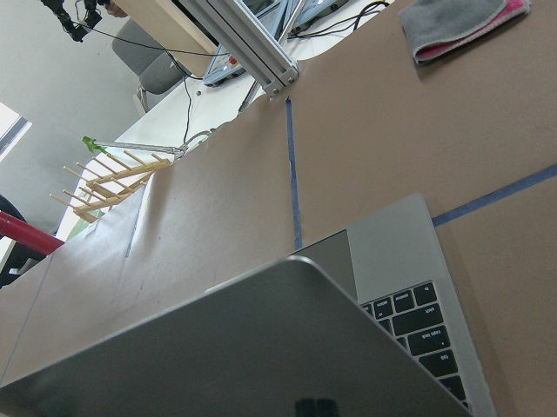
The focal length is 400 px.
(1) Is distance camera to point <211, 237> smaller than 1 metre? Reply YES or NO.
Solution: YES
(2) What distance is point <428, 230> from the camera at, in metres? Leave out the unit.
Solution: 0.360
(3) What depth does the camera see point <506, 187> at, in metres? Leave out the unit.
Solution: 0.341
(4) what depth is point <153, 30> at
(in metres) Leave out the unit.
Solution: 1.248
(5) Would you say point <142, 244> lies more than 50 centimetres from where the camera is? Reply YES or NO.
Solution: YES
